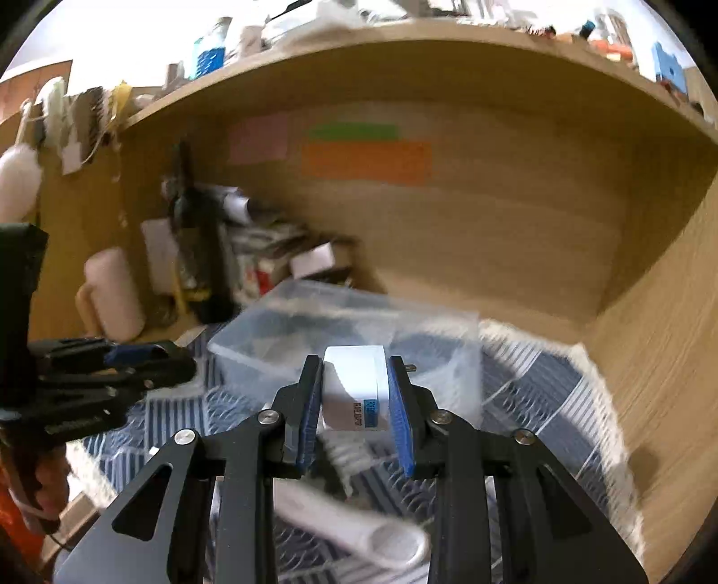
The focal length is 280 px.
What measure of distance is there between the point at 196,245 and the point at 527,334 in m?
0.499

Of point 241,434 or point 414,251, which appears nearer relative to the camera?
point 241,434

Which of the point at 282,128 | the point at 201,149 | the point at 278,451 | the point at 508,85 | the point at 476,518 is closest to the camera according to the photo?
the point at 476,518

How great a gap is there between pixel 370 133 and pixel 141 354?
0.391 metres

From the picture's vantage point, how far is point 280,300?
0.365m

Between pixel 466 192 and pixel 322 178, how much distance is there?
0.226m

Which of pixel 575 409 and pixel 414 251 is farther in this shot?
pixel 414 251

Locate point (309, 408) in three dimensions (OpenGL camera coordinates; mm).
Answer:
(-15, -37, -88)

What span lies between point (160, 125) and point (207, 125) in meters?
0.151

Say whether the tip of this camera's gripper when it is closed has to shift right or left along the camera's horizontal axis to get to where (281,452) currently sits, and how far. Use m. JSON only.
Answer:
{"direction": "left", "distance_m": 0.021}

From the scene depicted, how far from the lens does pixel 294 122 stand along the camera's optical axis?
0.389 m

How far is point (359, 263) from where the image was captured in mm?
462

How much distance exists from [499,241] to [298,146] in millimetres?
349

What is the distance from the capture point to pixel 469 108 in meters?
0.284

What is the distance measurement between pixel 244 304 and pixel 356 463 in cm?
31.1

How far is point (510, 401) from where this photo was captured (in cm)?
26.9

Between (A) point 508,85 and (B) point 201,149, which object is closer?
(A) point 508,85

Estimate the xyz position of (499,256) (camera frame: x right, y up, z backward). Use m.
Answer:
(0.215, 0.061, -0.362)

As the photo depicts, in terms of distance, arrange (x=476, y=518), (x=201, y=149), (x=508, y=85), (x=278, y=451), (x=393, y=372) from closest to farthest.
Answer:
(x=476, y=518), (x=278, y=451), (x=393, y=372), (x=508, y=85), (x=201, y=149)

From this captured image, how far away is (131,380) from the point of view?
10.7cm

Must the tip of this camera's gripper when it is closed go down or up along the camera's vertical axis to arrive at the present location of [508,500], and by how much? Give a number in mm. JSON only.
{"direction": "down", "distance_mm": 16}

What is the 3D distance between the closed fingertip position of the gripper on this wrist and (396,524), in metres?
0.120

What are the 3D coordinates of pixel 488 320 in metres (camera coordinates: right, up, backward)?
(0.199, -0.032, -0.373)

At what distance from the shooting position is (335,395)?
0.109 m

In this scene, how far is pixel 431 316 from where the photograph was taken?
32.3cm

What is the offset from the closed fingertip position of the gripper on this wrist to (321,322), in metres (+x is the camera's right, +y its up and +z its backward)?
(-0.046, 0.001, -0.270)

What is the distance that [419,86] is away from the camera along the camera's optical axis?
24.1 cm
